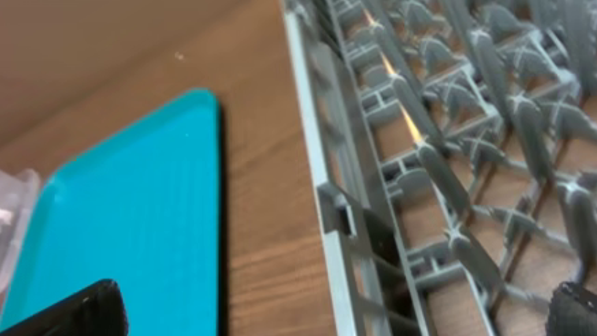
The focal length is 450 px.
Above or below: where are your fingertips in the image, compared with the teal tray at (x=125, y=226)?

Below.

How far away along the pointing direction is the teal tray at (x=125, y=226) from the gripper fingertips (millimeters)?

323 millimeters.

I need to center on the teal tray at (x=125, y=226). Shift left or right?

Left.

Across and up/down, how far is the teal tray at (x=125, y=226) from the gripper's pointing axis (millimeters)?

Left 229 millimeters / down 208 millimeters.

